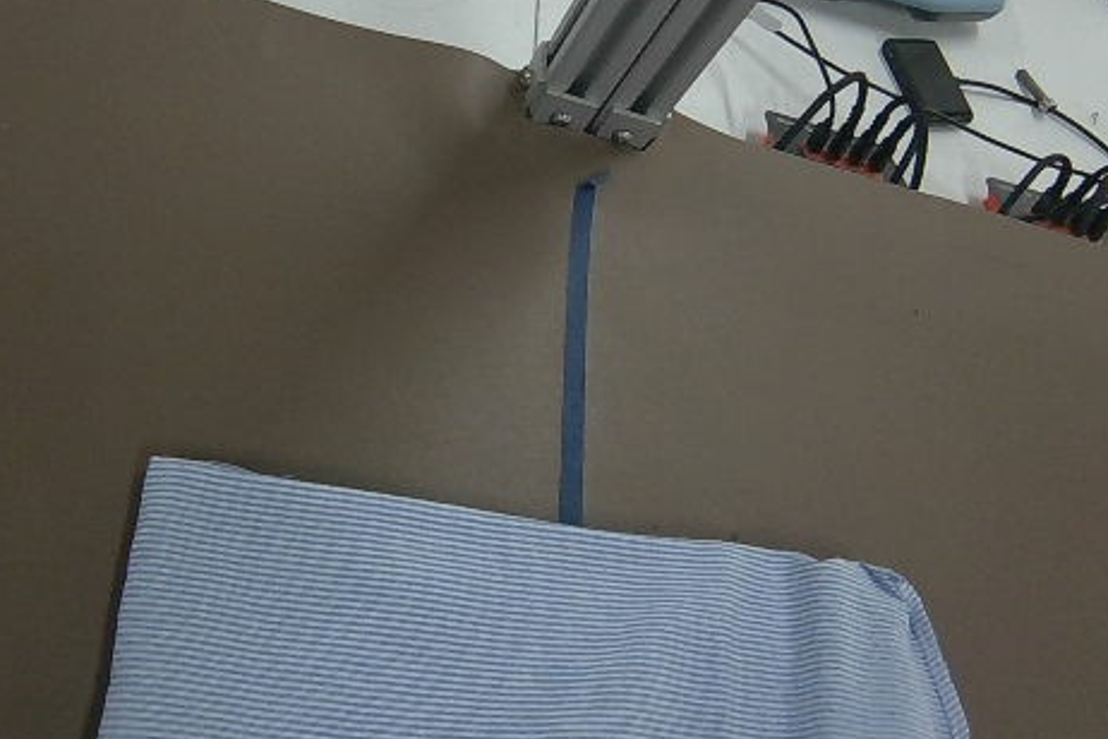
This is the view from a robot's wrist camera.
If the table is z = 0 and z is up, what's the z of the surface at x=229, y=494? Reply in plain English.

Its height is 0.000 meters.

